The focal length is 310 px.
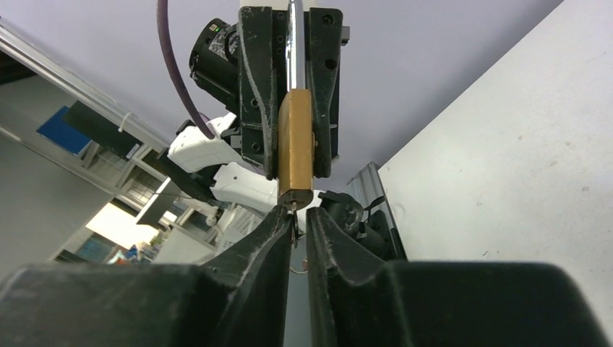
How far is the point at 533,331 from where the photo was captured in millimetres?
30

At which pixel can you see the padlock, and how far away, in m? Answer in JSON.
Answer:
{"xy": [295, 149], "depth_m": 0.131}

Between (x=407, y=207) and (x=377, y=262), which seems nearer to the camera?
(x=377, y=262)

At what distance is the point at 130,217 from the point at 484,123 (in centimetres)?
339.6

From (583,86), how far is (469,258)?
0.290 meters

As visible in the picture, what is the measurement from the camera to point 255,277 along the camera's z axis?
0.065 meters

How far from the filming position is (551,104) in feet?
1.504

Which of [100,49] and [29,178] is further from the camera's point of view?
[29,178]

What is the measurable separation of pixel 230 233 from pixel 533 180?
3.062 ft

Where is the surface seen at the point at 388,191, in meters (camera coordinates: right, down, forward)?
(0.181, 0.041, 0.674)

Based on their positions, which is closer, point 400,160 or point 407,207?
point 407,207

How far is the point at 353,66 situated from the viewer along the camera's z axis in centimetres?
69.1

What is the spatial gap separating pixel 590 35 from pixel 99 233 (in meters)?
3.580

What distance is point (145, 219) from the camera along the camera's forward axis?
1.013 metres

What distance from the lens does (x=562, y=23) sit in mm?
540

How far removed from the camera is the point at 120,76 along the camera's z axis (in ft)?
2.335

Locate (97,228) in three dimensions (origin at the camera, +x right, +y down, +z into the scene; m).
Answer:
(-1.994, 0.532, 3.004)

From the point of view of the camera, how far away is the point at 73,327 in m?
0.030
